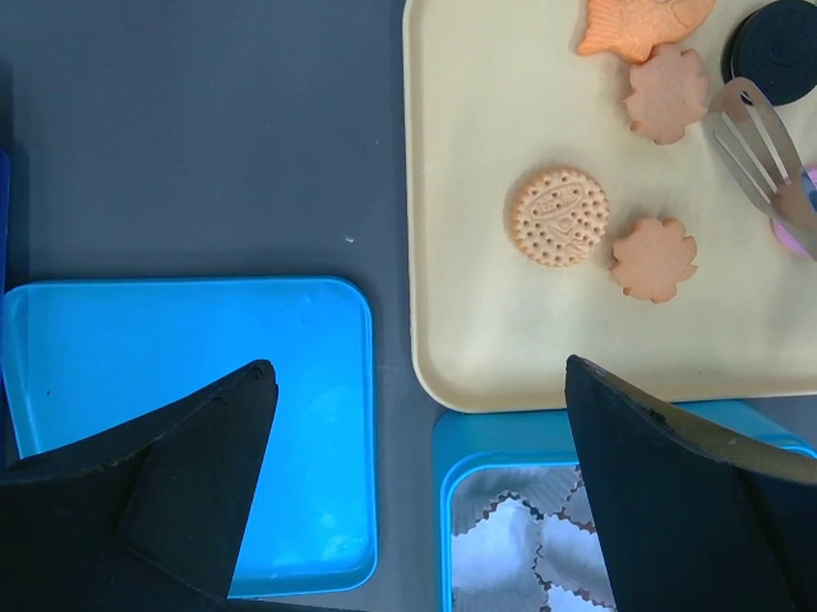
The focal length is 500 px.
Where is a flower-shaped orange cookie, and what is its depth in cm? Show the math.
Position in the image: (656, 255)
Edges: (625, 288), (684, 232)
Span in pixels = √((684 − 625)² + (288 − 232)²) = 81 px
True span ≈ 4.0 cm
Distance from the camera = focal length × true span / span in pixels = 500 × 4.0 / 81 = 24.7 cm
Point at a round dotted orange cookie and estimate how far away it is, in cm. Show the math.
Position in the image: (559, 211)
Edges: (559, 168), (559, 267)
Span in pixels = 267 − 168 = 99 px
True span ≈ 4.8 cm
Distance from the camera = focal length × true span / span in pixels = 500 × 4.8 / 99 = 24.2 cm
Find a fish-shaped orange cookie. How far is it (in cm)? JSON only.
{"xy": [626, 28], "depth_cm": 22.4}
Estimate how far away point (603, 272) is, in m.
0.262
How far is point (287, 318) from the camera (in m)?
0.258
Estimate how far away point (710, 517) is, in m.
0.074
